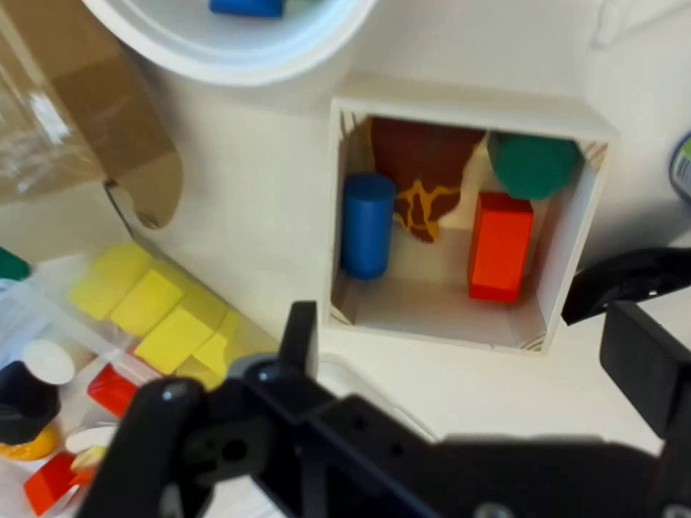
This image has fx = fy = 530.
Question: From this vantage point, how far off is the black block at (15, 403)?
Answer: approx. 0.377 m

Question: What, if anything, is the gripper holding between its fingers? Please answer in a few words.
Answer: Nothing

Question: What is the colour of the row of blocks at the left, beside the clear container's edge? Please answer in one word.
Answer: Yellow

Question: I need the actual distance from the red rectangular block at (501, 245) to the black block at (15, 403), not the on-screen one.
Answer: approx. 0.347 m

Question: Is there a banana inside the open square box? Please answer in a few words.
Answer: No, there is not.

